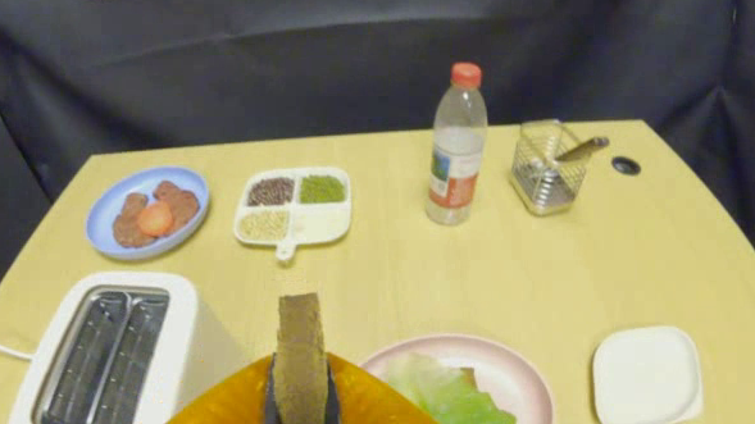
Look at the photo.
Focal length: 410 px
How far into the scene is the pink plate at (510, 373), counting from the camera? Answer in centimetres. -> Somewhere near 32.3 centimetres.
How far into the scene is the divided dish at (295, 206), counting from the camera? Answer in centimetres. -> Somewhere near 57.4 centimetres.
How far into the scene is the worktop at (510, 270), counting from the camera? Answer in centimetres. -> Somewhere near 45.3 centimetres.
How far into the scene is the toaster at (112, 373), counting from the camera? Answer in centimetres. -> Somewhere near 23.1 centimetres.
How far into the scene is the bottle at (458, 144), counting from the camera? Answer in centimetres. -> Somewhere near 45.1 centimetres.
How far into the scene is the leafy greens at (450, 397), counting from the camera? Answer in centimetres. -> Somewhere near 30.1 centimetres.
